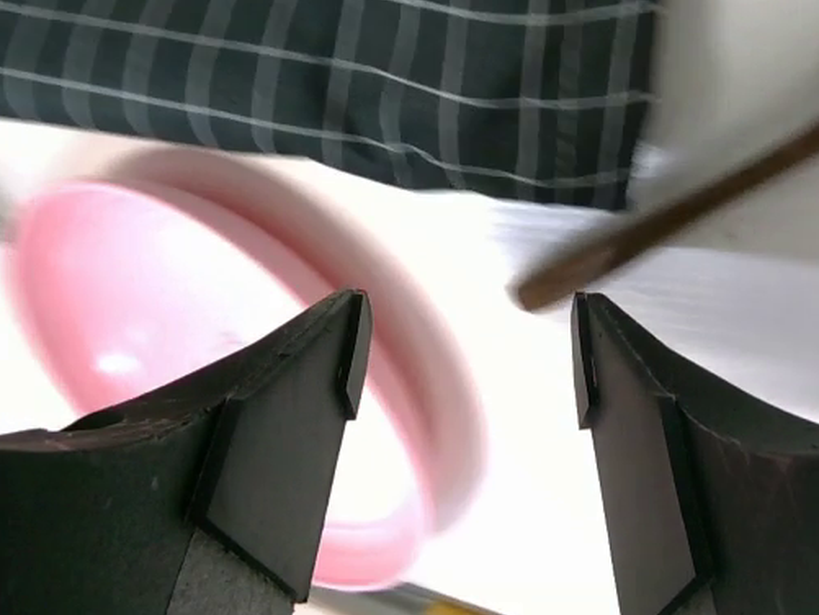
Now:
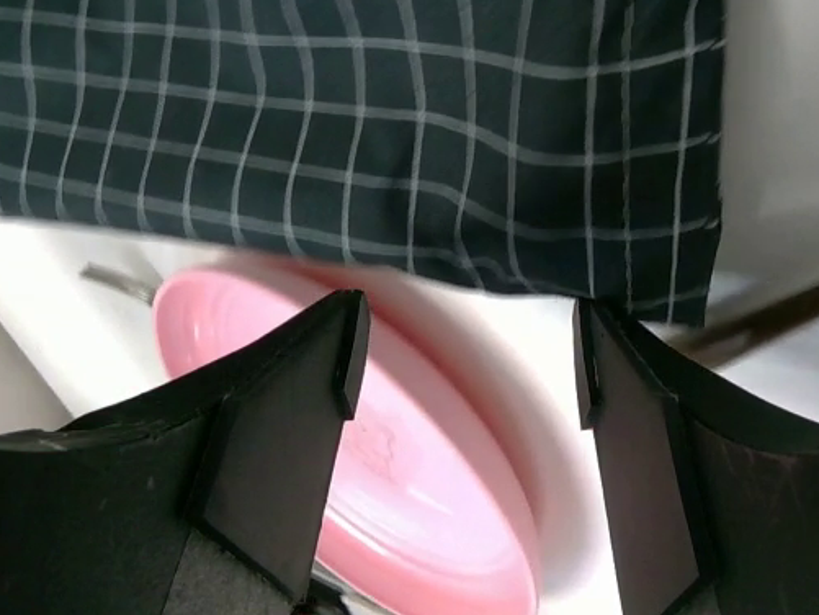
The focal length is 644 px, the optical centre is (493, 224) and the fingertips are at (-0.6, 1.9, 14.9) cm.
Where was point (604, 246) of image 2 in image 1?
[536, 119]
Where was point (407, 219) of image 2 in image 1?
[325, 102]
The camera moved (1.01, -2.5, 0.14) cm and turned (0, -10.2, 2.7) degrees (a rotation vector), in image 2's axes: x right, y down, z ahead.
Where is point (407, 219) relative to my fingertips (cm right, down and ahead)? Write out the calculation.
Same point in image 1: (325, 102)
Lens distortion: small
Without the rotation = (325, 102) rotated by (0, 10.2, -2.7) degrees = (438, 111)
Parallax in y = 111 − 219 = -108 px
Pixels from centre = 111 − 224 = -113 px
Depth = (focal length × move down − pixels from centre × move ahead) / parallax = (644 × (-2.5) − (-113) × 0.14) / (-108) = (-1610 − (-15.82)) / (-108) = -1594.18 / (-108) = 14.8 cm
Right of the camera = (x − centre x) × depth / focal length = (407 − 493) × 14.8 / 644 = -2.0 cm
Down from the camera = (y − centre y) × depth / focal length = (219 − 224) × 14.8 / 644 = -0.1 cm
Offset = (right, down, depth) − fingertips = (-2.0, -0.1, 14.8) − (-0.6, 1.9, 14.9) = (-1.4, -2.0, -0.1) cm
Would closing now pinch that exact spot? maybe
